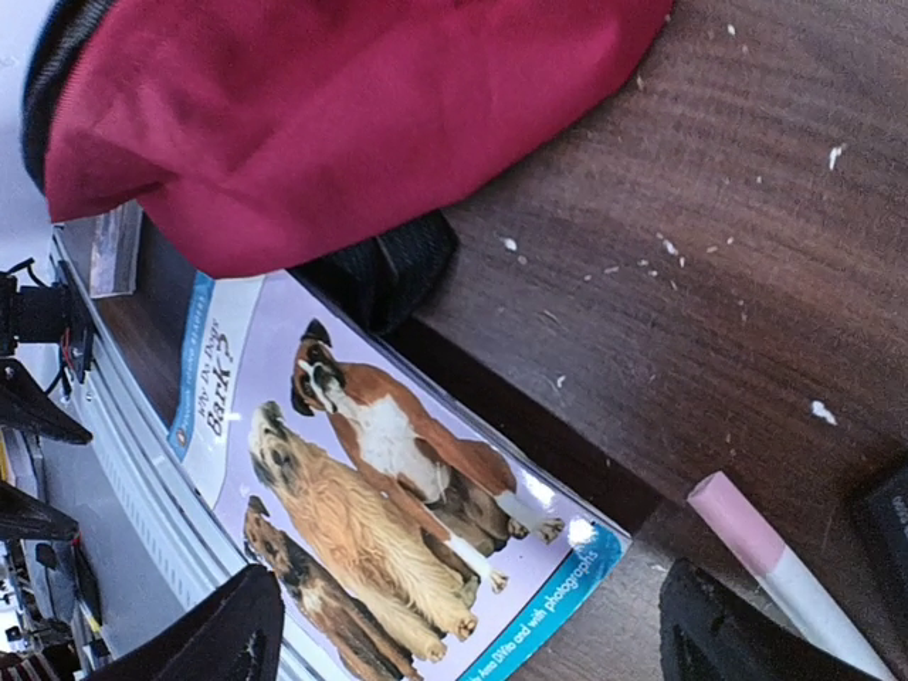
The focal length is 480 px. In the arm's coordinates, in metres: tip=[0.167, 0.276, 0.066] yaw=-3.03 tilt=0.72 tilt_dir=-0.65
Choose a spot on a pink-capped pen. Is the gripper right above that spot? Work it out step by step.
Pink-capped pen: at (773, 555)
Going straight down, the gripper lands at: (537, 543)
Gap right in the image ≈ 0.063 m
Gap up in the image ≈ -0.004 m
Image right, in the arm's axes = (cos(yaw), sin(yaw)) = (cos(-3.03), sin(-3.03)) = (-0.994, -0.111)
Image up, in the arm's axes = (-sin(yaw), cos(yaw)) = (0.111, -0.994)
Move = gap right × image right + gap up × image up = 0.063 × (-0.994, -0.111) + (-0.004) × (0.111, -0.994) = (-0.063, -0.003) m
New position = tip + move = (0.167, 0.276) + (-0.063, -0.003) = (0.104, 0.273) m
Distance to move = √((-0.063)² + (-0.003)²) = 0.063 m
Lined up (within 0.02 m)? 0.063 ≥ 0.02, so no
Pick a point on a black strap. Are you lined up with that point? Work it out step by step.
Black strap: at (390, 271)
Going straight down, the gripper lands at: (537, 543)
Gap right in the image ≈ -0.060 m
Gap up in the image ≈ 0.082 m
Image right, in the arm's axes = (cos(yaw), sin(yaw)) = (cos(-3.03), sin(-3.03)) = (-0.994, -0.111)
Image up, in the arm's axes = (-sin(yaw), cos(yaw)) = (0.111, -0.994)
Move = gap right × image right + gap up × image up = -0.060 × (-0.994, -0.111) + 0.082 × (0.111, -0.994) = (0.069, -0.075) m
New position = tip + move = (0.167, 0.276) + (0.069, -0.075) = (0.236, 0.201) m
Distance to move = √(0.069² + (-0.075)²) = 0.102 m
Lined up (within 0.02 m)? 0.102 ≥ 0.02, so no
